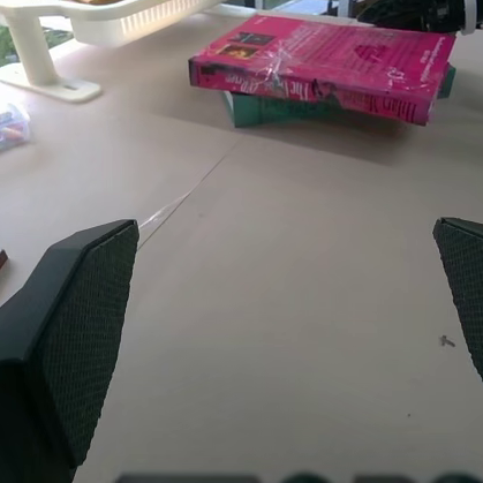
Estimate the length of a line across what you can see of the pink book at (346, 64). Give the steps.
True size ≈ 22.9 cm
Endpoints: (213, 41), (442, 81)
Size in pixels = √((442 - 213)² + (81 - 41)²) = 232 px
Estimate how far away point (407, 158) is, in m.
0.378
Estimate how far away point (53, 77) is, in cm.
53.6
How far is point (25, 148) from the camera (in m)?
0.424
